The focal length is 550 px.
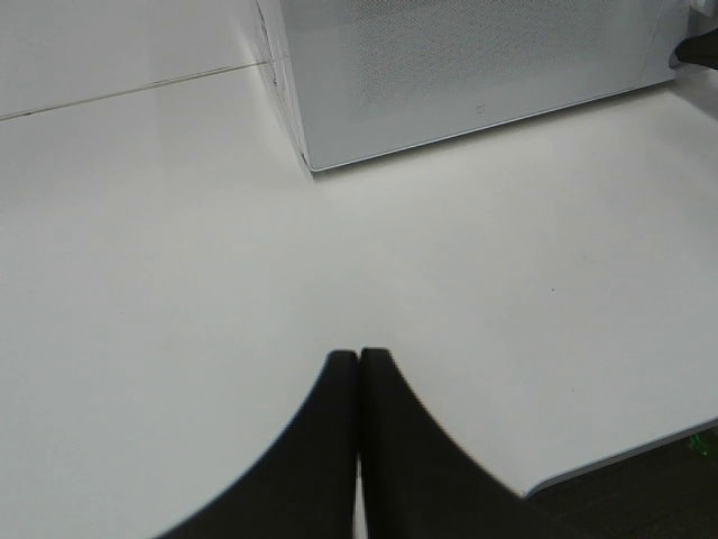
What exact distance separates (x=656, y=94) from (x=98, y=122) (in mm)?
610

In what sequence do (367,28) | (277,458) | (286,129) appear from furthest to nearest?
(286,129)
(367,28)
(277,458)

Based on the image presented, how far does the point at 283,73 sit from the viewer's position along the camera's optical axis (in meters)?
0.475

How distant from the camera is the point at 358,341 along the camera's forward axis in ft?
1.345

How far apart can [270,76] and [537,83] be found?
28.5 cm

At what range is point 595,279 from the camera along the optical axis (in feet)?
1.416

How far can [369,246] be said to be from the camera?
1.554 feet

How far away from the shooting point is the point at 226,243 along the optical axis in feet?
1.611

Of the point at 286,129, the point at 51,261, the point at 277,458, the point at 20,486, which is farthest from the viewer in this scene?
the point at 286,129

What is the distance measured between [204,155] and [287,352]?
264 millimetres

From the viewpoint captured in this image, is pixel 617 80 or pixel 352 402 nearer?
pixel 352 402

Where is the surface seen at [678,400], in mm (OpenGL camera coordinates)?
(209, -101, -363)

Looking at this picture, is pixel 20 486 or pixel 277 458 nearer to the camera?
pixel 277 458

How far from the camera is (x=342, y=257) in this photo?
468 millimetres

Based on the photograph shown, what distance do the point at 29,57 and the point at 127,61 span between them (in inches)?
4.08

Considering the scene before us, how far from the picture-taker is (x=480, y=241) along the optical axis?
46.6 centimetres

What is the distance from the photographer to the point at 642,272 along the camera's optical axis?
0.432 m

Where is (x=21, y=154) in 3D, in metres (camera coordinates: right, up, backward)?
(-0.364, 0.098, -0.607)

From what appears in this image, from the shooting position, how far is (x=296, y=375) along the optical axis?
395mm

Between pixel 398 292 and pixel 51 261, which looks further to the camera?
pixel 51 261

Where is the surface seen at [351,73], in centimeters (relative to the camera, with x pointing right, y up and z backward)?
(-0.4, 13.4, -43.5)

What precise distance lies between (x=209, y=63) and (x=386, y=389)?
69.2 cm

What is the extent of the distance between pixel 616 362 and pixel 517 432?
8.9 centimetres
